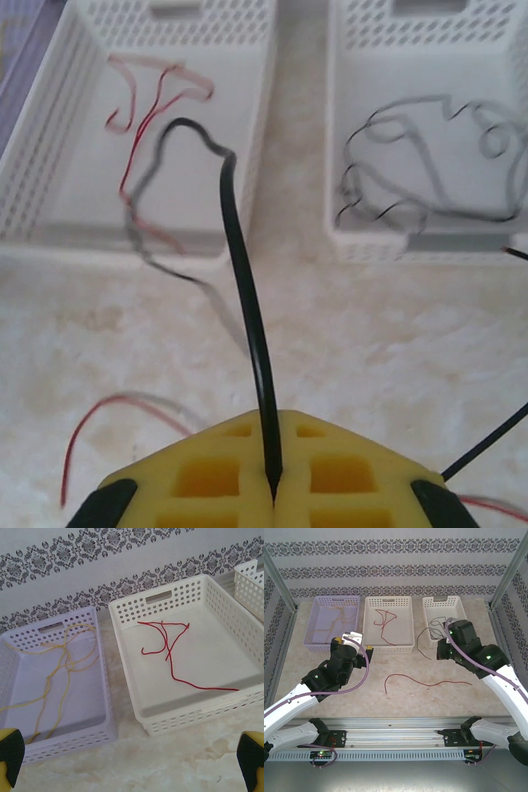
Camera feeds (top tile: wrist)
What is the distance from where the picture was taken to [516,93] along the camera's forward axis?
0.458 meters

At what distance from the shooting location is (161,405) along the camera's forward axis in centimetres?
40.2

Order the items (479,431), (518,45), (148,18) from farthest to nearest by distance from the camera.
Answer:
1. (148,18)
2. (518,45)
3. (479,431)

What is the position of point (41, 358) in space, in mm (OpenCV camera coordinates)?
(-223, 96, 437)

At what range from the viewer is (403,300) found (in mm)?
404

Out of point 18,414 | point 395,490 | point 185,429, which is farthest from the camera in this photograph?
point 18,414

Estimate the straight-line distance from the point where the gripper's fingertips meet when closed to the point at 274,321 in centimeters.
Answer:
32.3

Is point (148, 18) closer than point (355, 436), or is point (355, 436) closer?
point (355, 436)

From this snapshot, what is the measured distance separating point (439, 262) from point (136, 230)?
31.3 cm

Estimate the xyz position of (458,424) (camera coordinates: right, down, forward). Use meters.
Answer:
(0.165, 0.135, 0.357)

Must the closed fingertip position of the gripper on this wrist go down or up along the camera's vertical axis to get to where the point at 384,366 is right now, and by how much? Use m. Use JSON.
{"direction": "down", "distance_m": 0.056}

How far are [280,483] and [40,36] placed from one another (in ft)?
1.996

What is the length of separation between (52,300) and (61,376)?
8.3 cm

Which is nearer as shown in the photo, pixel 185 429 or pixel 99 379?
pixel 185 429

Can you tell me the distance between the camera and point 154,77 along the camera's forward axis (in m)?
0.556

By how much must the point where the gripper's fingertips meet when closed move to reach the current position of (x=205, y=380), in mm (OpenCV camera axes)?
(-57, 73, 311)

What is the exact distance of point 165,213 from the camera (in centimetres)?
47.6

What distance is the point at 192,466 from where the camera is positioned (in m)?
0.071

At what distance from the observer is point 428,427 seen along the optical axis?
360 millimetres

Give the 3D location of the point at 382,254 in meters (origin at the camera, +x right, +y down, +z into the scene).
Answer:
(0.105, -0.008, 0.384)

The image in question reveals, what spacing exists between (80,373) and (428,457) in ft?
1.083

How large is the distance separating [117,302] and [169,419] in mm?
132

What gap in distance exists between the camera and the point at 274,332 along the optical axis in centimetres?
41.1

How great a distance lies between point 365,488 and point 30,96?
522mm

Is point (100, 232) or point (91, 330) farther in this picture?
point (100, 232)

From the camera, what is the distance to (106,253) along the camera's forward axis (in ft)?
1.230

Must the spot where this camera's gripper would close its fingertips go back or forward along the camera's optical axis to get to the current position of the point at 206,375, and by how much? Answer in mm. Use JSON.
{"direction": "forward", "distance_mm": 313}
